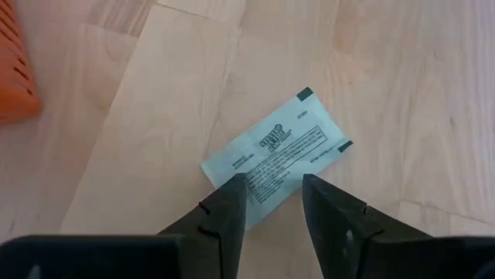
Operator: In the image seen by the wrist camera, must the arm shift upward or downward to aim at the orange basket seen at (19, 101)? Answer in a sentence.
Robot: Go up to aim at the orange basket.
Operator: How far apart sideways are the gripper tips and the orange basket, and in what direction in inches? Answer in a sentence.
Robot: That's 3.9 inches to the left.
Operator: Depth of the orange basket from the viewer in inches? Tell me briefly.
Robot: 3.8 inches.
